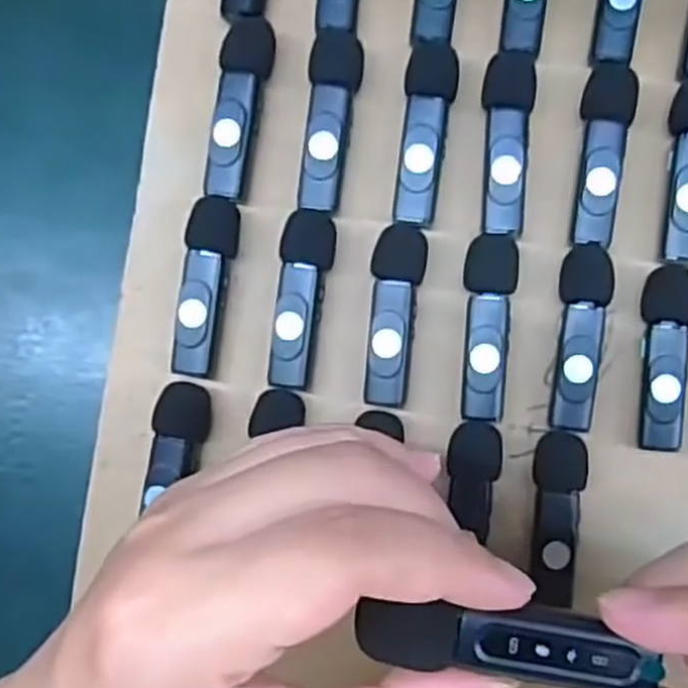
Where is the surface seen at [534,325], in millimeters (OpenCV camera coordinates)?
(72, -7, 294)

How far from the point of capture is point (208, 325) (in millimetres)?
294

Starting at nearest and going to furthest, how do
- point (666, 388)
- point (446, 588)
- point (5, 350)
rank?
point (446, 588)
point (666, 388)
point (5, 350)

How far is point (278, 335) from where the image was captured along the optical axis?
291 mm

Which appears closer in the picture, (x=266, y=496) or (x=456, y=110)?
(x=266, y=496)

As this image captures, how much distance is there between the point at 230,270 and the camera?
11.98 inches

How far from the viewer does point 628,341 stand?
29.1 cm

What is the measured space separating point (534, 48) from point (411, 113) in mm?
51

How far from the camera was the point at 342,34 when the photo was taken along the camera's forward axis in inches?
11.90

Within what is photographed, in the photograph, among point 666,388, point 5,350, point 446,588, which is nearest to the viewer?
point 446,588

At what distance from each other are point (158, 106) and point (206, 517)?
0.662 ft

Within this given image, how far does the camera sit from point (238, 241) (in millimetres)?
304

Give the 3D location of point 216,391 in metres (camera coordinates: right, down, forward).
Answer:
(-0.046, 0.018, 0.301)

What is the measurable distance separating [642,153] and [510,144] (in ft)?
0.169

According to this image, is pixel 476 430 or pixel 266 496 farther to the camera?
pixel 476 430

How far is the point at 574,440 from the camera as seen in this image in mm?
282

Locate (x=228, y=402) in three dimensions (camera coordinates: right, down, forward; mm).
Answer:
(-41, 22, 300)

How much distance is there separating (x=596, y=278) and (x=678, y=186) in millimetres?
43

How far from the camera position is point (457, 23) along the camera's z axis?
0.301 metres

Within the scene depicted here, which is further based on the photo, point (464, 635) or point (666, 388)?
point (666, 388)

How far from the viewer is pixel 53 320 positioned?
0.340 meters

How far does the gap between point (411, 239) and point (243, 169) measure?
0.217 ft

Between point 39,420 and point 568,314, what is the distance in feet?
0.702
